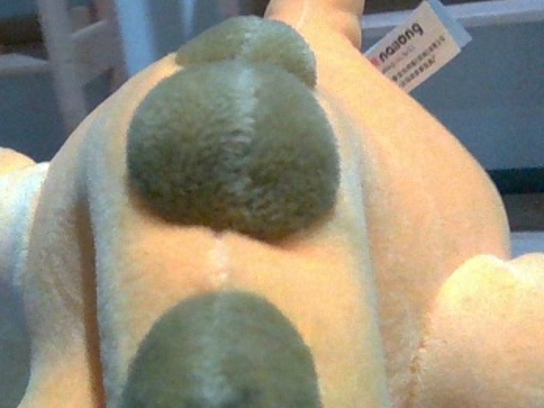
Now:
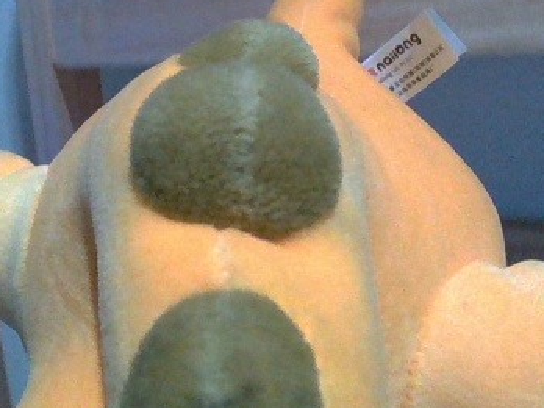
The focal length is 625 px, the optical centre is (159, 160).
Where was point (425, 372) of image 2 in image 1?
moved
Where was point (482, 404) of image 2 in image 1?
moved
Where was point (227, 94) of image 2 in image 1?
moved
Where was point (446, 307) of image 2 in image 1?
moved
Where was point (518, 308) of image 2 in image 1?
moved
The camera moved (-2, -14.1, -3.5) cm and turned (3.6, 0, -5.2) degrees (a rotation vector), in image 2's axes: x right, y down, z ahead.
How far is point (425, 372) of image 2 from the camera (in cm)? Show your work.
In image 1: it moved, so can't triangulate
Estimated depth ≈ 11.5 cm
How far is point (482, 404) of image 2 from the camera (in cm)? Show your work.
In image 1: it moved, so can't triangulate
Estimated depth ≈ 11.4 cm
